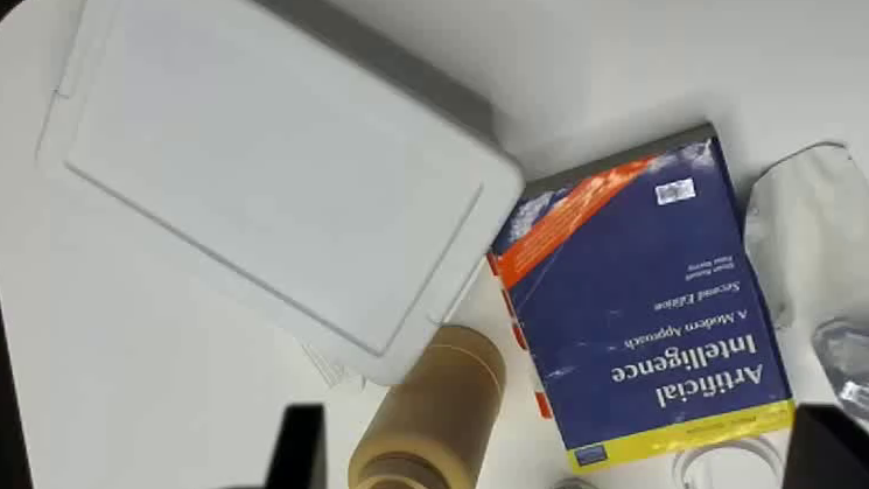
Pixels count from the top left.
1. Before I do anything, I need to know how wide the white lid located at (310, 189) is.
7.9 in
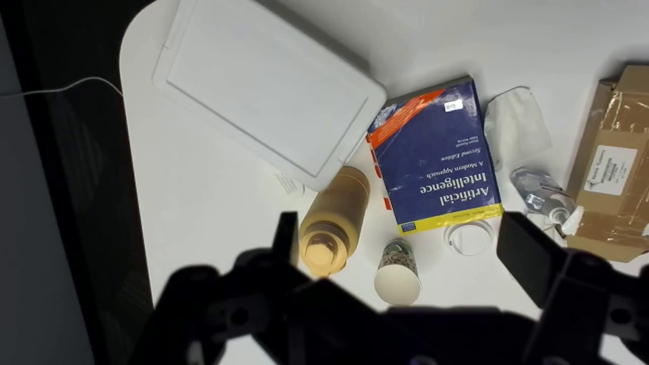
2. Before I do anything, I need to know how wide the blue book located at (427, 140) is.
7.1 in
